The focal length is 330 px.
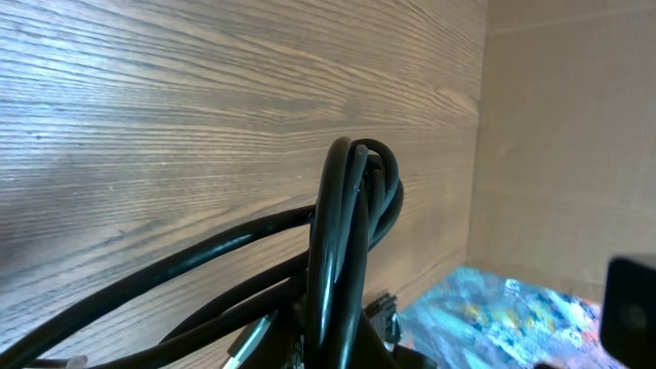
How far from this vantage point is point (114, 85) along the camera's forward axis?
9.45 inches

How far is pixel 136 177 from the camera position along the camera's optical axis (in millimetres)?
259

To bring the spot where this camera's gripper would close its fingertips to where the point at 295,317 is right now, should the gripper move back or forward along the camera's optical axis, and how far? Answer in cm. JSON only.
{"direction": "back", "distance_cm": 2.3}

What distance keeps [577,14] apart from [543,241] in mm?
492

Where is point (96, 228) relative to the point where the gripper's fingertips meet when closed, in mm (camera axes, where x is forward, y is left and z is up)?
(147, 170, 2)

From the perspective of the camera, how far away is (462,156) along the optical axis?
780 mm

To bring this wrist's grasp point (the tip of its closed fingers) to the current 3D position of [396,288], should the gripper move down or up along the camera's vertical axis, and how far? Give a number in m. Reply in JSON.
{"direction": "down", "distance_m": 0.156}

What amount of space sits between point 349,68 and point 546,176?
1.910 ft

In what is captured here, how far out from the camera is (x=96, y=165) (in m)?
0.238

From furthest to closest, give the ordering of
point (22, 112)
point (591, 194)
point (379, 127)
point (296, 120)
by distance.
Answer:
point (591, 194) → point (379, 127) → point (296, 120) → point (22, 112)

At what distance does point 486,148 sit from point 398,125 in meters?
0.401

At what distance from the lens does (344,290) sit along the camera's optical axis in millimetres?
71

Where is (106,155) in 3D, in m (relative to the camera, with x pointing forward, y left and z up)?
(0.241, 0.163, 0.022)

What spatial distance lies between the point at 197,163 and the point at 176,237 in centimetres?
6.7

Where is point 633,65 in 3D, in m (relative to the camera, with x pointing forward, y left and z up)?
(0.635, -0.586, 0.231)

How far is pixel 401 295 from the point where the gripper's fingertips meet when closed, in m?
0.576

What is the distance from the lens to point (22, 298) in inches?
8.51

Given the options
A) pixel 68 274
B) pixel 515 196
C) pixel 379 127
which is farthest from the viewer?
pixel 515 196

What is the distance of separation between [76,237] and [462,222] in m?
0.794

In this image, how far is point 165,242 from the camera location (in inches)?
11.11

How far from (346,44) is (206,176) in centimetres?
25.2

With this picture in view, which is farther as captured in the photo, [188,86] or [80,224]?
[188,86]

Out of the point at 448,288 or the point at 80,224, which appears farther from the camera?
the point at 448,288

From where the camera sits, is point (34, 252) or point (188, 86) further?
point (188, 86)

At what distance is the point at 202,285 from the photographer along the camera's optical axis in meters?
0.313

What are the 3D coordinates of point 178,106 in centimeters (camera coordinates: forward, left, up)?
(27.7, 12.5, 6.6)

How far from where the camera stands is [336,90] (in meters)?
0.422
